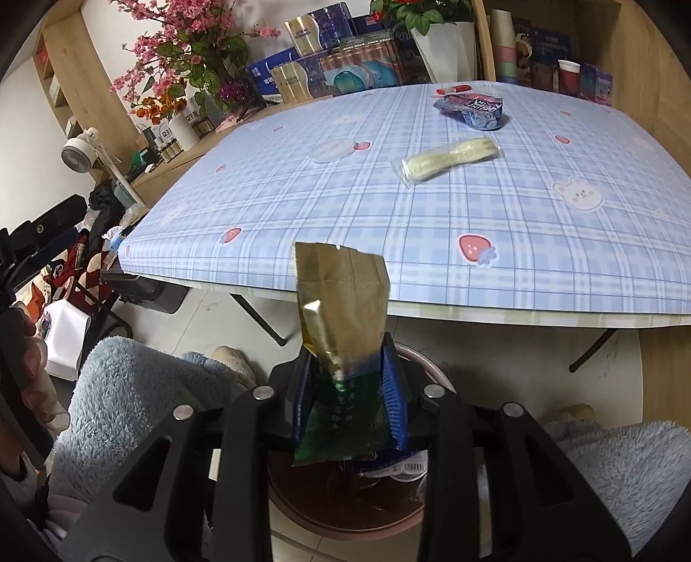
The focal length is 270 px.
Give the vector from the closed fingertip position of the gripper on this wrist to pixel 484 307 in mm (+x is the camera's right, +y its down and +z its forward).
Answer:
(98, -15, 43)

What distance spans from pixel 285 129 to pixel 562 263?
1.863ft

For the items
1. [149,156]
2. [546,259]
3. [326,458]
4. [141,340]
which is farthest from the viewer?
[149,156]

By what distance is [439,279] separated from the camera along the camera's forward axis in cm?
18.7

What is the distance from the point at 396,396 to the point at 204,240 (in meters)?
0.317

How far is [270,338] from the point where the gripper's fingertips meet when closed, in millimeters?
727

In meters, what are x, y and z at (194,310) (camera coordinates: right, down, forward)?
(-0.639, 0.141, 0.989)

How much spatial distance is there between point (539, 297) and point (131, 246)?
2.152ft

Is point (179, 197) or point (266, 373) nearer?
point (179, 197)

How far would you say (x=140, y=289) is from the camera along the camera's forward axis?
0.911 meters

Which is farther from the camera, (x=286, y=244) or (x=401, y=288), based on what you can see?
(x=286, y=244)

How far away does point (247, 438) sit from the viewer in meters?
0.055

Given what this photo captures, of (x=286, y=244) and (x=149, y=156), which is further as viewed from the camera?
(x=149, y=156)

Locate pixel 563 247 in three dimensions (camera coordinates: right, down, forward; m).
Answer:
(0.171, -0.023, 0.157)

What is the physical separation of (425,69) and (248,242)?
0.826 metres

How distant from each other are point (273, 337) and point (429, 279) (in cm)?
62.9

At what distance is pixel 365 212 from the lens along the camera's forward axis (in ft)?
0.804

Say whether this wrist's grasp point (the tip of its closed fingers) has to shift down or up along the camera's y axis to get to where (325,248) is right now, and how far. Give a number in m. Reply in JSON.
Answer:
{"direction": "up", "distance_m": 0.049}

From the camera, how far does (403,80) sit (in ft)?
1.862

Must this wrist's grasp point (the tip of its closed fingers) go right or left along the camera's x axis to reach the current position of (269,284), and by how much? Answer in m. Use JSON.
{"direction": "left", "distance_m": 0.074}

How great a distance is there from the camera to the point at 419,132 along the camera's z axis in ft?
1.078

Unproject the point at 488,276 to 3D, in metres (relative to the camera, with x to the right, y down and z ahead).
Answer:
(0.103, -0.001, 0.173)

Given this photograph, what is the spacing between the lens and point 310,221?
25.9 cm

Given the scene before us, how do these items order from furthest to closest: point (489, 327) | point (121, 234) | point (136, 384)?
point (121, 234) → point (489, 327) → point (136, 384)

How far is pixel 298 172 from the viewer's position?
342 mm

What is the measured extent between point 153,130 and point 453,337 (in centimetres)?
195.3

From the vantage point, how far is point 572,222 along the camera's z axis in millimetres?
167
